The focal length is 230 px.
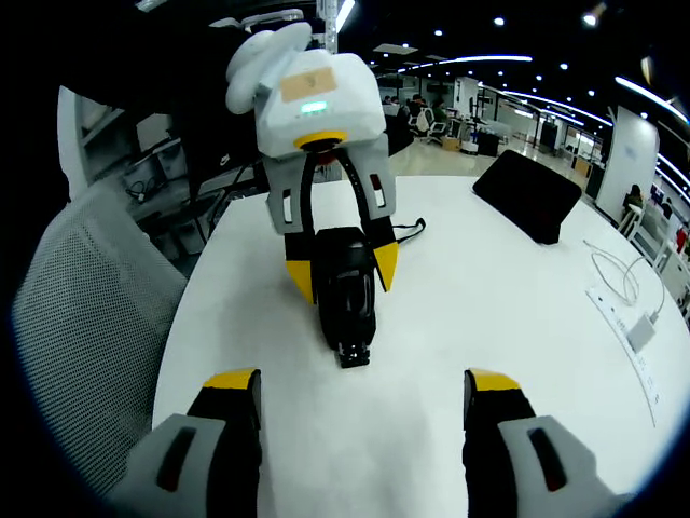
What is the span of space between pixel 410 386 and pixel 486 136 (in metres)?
5.22

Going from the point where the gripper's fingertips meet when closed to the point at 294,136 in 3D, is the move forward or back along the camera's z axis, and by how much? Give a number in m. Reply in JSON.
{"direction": "back", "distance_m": 0.031}

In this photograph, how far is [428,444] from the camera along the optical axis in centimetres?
12.5

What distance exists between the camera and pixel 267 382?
16.8 cm

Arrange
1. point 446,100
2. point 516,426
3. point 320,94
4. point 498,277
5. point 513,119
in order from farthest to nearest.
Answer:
1. point 446,100
2. point 513,119
3. point 498,277
4. point 320,94
5. point 516,426

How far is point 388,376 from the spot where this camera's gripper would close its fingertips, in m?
0.06

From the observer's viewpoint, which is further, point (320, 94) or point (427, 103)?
point (427, 103)

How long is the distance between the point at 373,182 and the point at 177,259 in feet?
5.46

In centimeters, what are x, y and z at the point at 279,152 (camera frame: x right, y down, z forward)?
(-4.0, -6.2, 11.0)

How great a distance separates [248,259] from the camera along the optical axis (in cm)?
29.6

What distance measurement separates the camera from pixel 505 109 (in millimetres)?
3661

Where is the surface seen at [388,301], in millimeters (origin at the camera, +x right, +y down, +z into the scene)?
(36, 37, 235)

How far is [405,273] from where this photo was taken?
0.27m

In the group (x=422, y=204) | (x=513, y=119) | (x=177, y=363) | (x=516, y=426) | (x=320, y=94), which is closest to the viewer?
(x=516, y=426)

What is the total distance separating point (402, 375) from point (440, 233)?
22.9cm

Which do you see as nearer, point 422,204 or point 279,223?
point 279,223

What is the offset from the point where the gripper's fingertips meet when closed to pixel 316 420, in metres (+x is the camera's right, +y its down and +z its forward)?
(-0.032, 0.056, 0.019)

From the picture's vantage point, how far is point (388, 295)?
9.51 inches

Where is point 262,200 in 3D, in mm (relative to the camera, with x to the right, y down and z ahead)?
(-196, -141, 453)

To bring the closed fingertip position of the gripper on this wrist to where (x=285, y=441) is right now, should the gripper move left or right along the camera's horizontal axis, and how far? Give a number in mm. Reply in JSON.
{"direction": "left", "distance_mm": 55}

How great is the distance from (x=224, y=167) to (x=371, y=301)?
3.382ft

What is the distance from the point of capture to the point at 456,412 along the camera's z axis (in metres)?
0.14

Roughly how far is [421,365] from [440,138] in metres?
5.12

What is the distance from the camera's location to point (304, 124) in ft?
0.29

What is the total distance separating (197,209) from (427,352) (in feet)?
4.74

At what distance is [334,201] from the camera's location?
1.381ft

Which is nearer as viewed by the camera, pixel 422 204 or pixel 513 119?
pixel 422 204
